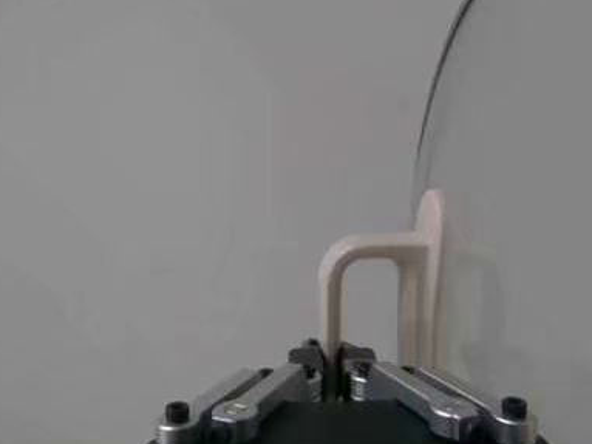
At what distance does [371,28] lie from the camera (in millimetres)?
500

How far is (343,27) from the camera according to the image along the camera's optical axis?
50.2 centimetres

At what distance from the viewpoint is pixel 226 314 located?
557mm

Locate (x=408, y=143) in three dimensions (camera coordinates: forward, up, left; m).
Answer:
(0.516, 0.080, -0.115)

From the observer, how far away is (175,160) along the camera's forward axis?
53.9cm

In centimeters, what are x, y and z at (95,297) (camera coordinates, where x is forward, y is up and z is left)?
(56.8, -8.5, 22.4)

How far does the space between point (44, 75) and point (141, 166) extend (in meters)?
0.138

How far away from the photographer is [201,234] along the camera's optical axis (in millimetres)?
548

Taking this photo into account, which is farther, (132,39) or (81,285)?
(81,285)

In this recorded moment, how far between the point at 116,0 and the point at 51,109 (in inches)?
5.19

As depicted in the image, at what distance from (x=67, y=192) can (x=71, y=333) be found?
0.160 meters

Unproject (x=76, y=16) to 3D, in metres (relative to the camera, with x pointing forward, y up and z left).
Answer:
(0.524, 0.210, 0.224)

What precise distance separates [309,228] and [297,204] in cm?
2.8

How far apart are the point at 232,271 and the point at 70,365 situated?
0.224 meters

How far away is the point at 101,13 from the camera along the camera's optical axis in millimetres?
521

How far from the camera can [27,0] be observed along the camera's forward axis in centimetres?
52.6

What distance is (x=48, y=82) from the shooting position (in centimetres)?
53.8

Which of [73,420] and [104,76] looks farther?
[73,420]

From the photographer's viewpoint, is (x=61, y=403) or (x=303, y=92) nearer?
(x=303, y=92)

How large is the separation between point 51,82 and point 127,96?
0.272 feet

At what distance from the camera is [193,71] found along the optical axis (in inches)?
20.53
